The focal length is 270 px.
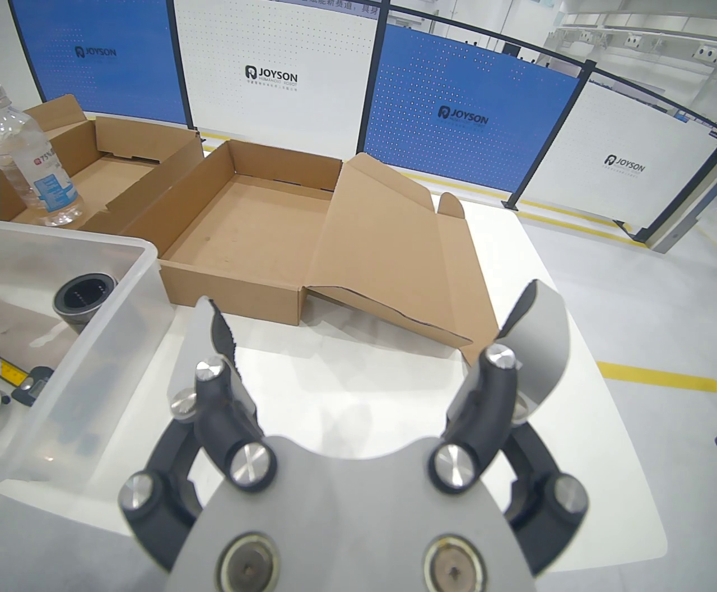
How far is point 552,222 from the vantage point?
233.5 cm

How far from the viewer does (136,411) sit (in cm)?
23.1

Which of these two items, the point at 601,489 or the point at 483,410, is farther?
the point at 601,489

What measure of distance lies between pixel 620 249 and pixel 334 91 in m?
2.763

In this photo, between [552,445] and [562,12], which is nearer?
[552,445]

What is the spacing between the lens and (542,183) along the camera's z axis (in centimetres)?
229.2

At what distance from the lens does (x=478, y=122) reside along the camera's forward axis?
6.683 ft

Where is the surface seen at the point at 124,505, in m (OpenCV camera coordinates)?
(-0.055, 0.052, 0.057)

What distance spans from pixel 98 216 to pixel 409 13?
229.6 centimetres

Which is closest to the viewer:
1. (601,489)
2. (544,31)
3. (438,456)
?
(438,456)

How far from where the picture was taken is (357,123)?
2.164 m

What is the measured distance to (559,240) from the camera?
2128 millimetres

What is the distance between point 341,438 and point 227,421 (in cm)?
20.7

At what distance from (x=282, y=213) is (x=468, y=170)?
233.4 cm

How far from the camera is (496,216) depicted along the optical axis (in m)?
0.570

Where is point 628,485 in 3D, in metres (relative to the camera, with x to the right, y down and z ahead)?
(0.283, 0.209, 0.249)

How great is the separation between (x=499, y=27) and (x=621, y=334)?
243.0cm

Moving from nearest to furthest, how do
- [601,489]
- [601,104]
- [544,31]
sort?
[601,489], [601,104], [544,31]

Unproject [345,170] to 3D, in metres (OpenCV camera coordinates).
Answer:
(-0.021, -0.198, 0.461)

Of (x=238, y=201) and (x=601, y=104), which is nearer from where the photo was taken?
(x=238, y=201)

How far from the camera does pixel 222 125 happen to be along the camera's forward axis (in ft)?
7.468

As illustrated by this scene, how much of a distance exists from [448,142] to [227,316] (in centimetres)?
240.2

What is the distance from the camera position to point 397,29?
5.592ft
